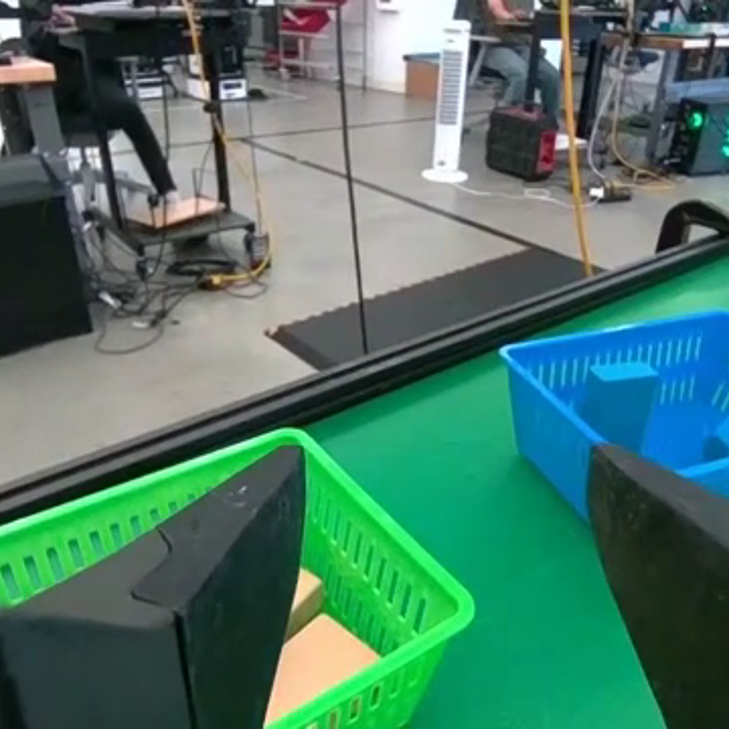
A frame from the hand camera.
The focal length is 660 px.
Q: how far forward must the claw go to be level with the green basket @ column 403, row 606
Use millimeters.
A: approx. 76 millimeters
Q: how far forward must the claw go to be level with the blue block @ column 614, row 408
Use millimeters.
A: approx. 179 millimeters
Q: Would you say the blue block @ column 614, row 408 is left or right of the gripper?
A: right
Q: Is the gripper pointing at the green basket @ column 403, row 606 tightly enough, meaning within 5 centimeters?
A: no
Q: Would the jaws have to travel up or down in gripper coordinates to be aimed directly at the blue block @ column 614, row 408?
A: down
